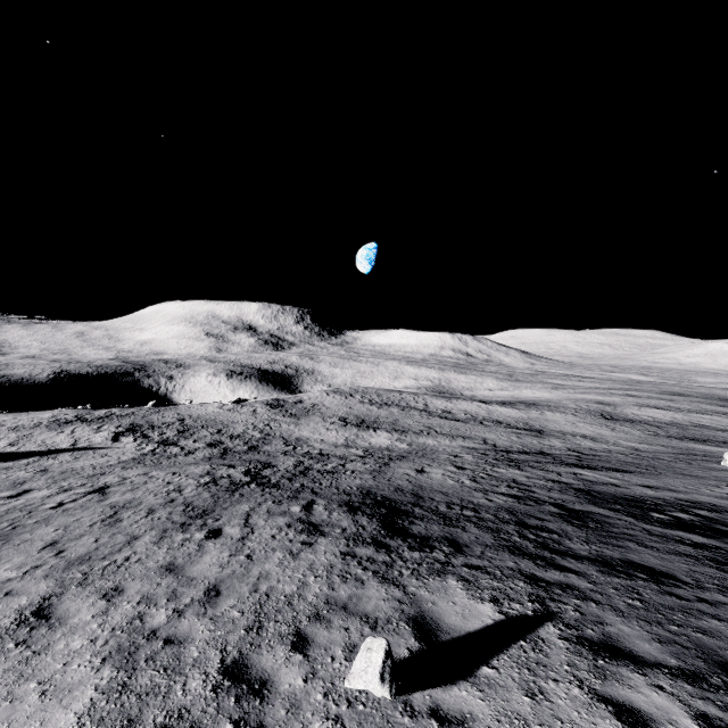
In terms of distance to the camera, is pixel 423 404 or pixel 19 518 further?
pixel 423 404

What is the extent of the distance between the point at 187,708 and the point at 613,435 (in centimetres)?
5042

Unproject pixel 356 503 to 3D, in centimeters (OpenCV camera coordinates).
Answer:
(-27, 509, 1330)

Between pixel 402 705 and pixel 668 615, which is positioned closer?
pixel 402 705

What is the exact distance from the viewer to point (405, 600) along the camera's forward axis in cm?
675

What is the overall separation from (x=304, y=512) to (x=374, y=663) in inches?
324

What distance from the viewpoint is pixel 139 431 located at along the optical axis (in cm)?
3434

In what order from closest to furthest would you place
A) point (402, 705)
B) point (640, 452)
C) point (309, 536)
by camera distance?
point (402, 705)
point (309, 536)
point (640, 452)

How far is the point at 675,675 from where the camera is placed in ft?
15.1

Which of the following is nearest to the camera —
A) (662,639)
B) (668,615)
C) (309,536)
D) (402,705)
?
(402,705)

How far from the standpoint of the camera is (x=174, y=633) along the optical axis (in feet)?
19.0

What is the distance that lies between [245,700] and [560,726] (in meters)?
3.64

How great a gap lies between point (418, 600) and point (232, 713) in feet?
11.6

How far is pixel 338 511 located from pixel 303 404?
45.1 meters

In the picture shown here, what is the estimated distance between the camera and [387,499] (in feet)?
45.6

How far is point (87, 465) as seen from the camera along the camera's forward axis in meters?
22.1

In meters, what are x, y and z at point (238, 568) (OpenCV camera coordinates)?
(-2.78, 4.52, 8.06)

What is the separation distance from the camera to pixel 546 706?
4223mm

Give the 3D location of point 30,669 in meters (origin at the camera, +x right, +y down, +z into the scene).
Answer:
(-4.63, 4.24, 5.05)

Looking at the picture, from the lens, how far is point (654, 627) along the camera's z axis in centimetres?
569

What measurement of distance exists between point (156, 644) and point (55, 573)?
4257mm

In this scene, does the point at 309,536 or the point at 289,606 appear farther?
the point at 309,536

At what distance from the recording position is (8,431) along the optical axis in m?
32.0
